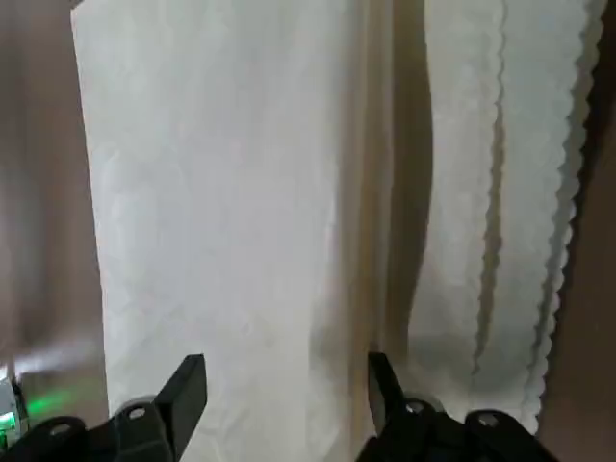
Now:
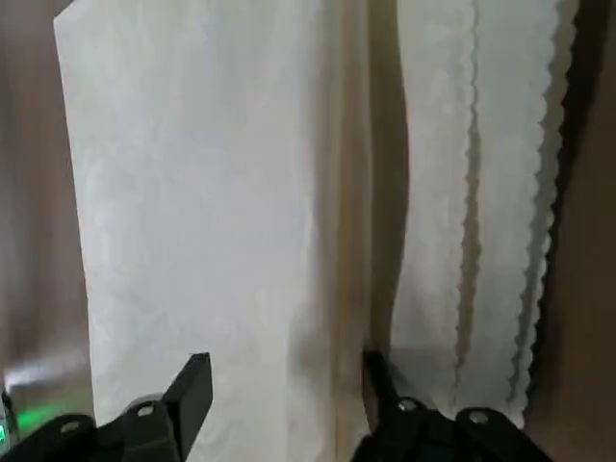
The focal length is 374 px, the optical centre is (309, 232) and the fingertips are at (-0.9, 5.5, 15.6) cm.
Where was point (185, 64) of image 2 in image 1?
[204, 59]
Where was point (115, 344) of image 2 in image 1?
[128, 335]
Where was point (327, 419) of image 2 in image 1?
[344, 408]
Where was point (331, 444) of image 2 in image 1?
[347, 433]
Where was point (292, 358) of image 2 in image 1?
[312, 348]
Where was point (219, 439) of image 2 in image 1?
[236, 424]
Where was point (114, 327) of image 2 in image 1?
[127, 319]
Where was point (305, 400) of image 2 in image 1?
[322, 390]
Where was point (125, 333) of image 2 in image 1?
[139, 325]
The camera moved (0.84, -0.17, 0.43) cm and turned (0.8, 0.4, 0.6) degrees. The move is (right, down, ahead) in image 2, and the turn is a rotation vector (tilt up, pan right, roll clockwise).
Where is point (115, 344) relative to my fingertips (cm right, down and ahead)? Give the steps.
In image 1: (128, 335)
Lens distortion: small, but there's too little parallax to triangulate reliably
Depth by eye ≈ 32.7 cm
Right of the camera ≈ -17.2 cm
Down from the camera ≈ 9.8 cm
Offset = (right, down, depth) − fingertips = (-17.2, 9.8, 32.7) − (-0.9, 5.5, 15.6) = (-16.3, 4.3, 17.1) cm
Is that point where the fingertips would close? no
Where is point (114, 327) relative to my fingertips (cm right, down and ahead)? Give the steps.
In image 1: (127, 319)
Lens distortion: small, but there's too little parallax to triangulate reliably
Depth by eye ≈ 32.4 cm
Right of the camera ≈ -17.1 cm
Down from the camera ≈ 8.3 cm
Offset = (right, down, depth) − fingertips = (-17.1, 8.3, 32.4) − (-0.9, 5.5, 15.6) = (-16.2, 2.8, 16.8) cm
Is that point where the fingertips would close? no
